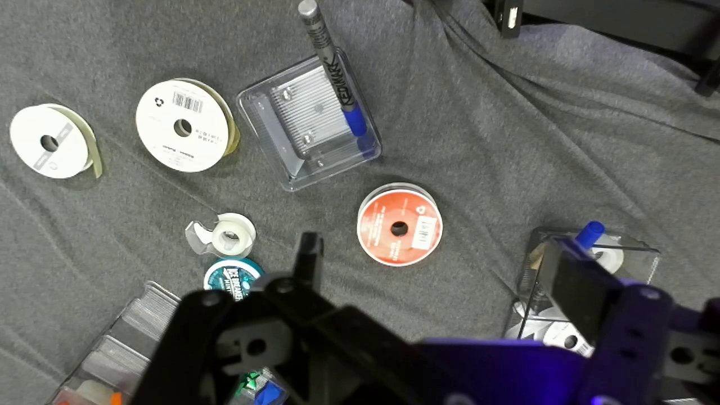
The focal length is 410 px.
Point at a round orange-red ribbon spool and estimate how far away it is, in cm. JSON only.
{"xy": [382, 228], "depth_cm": 49.8}
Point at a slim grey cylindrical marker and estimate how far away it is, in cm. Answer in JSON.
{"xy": [332, 68], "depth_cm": 33.4}
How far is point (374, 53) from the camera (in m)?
0.437
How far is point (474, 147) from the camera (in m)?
0.479
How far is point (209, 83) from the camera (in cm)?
44.9
